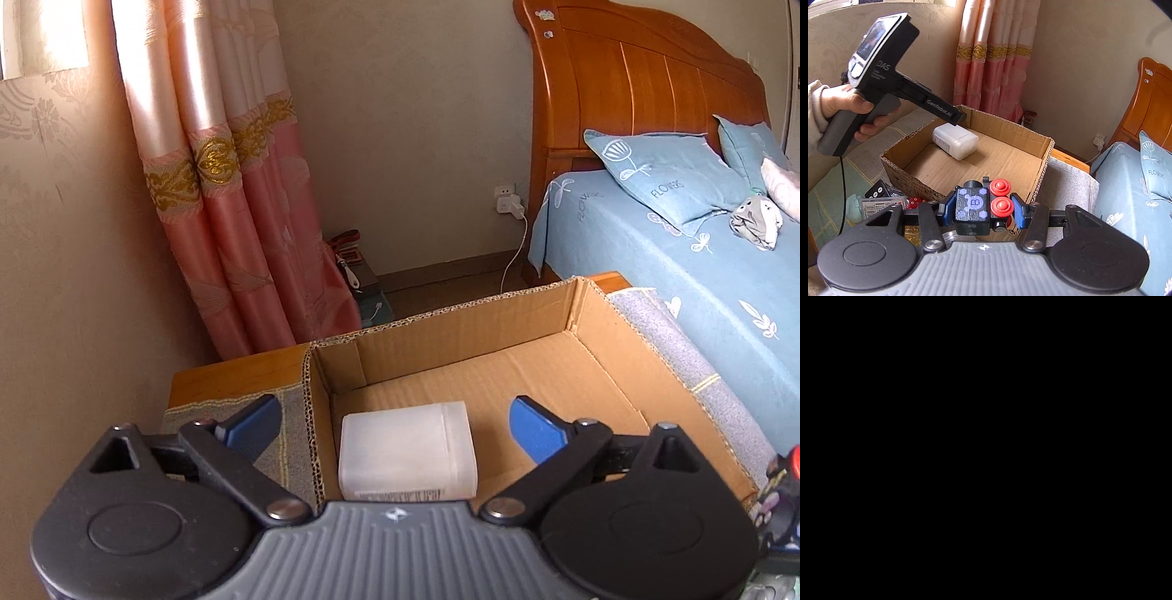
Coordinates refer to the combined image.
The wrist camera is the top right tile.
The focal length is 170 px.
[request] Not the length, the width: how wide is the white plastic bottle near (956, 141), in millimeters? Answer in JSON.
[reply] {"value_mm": 64}
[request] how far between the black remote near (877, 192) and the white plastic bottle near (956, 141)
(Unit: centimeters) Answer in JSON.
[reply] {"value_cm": 18.7}
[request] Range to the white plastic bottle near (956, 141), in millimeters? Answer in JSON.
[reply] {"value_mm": 339}
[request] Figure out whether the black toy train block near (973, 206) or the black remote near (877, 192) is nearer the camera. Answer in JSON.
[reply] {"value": "black toy train block"}
